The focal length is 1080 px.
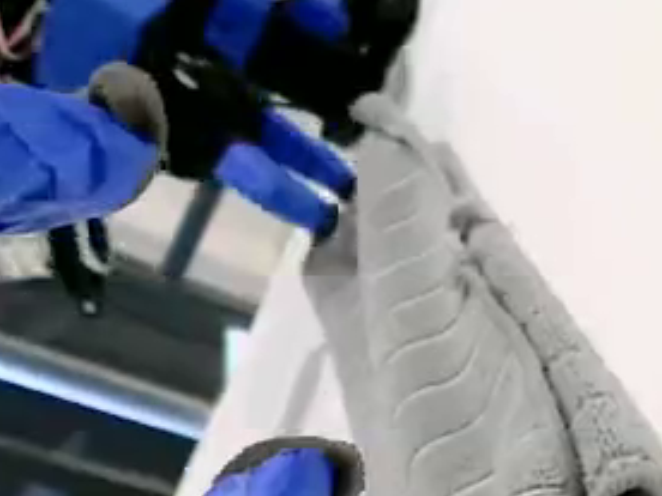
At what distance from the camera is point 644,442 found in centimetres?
21.1

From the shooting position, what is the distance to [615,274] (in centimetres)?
26.7

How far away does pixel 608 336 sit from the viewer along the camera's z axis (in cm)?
25.7

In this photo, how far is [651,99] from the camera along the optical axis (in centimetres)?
28.9

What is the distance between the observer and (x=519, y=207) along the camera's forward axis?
35.0cm
